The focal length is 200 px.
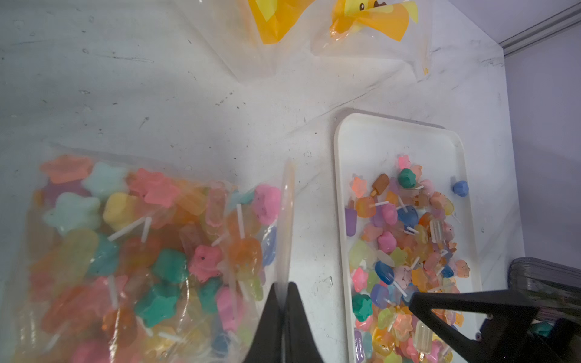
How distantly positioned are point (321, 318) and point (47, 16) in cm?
29.5

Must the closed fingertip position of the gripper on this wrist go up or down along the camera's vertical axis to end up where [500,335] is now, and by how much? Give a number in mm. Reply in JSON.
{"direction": "down", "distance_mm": 59}

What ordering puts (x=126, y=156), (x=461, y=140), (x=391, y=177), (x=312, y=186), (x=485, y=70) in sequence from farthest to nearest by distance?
1. (x=485, y=70)
2. (x=461, y=140)
3. (x=391, y=177)
4. (x=312, y=186)
5. (x=126, y=156)

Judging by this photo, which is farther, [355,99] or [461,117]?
[461,117]

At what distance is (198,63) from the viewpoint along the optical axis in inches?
6.53

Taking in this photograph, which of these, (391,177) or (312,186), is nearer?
(312,186)

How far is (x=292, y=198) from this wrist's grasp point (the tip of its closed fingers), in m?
0.10

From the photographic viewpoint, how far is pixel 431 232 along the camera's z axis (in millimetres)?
250

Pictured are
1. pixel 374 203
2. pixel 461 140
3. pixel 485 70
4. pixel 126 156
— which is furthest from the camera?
pixel 485 70

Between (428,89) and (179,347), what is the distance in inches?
16.64

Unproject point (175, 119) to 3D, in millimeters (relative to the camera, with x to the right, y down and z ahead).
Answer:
(-84, -42, 155)

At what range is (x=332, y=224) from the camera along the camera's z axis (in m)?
0.21

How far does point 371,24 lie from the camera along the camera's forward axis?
20.0 centimetres

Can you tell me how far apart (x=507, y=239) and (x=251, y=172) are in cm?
54.5

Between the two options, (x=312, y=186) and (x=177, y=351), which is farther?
(x=312, y=186)

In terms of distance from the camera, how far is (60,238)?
11.0cm

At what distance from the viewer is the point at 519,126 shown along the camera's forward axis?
19.75 inches

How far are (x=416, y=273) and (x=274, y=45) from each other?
0.27m

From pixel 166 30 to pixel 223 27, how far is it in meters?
0.05

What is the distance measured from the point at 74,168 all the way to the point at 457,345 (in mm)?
289

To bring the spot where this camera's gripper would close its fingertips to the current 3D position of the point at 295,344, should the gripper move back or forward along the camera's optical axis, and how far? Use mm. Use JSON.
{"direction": "back", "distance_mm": 34}

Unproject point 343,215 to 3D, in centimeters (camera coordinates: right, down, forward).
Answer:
(5.8, 3.5, 21.0)

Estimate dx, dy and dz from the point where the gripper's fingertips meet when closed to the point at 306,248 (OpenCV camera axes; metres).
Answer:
(0.018, 0.012, 0.100)

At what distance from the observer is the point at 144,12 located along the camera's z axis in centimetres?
15.2

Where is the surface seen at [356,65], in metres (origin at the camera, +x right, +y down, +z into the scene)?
(0.087, -0.131, 0.253)

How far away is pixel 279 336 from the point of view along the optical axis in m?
0.07

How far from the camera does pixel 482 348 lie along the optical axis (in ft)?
0.52
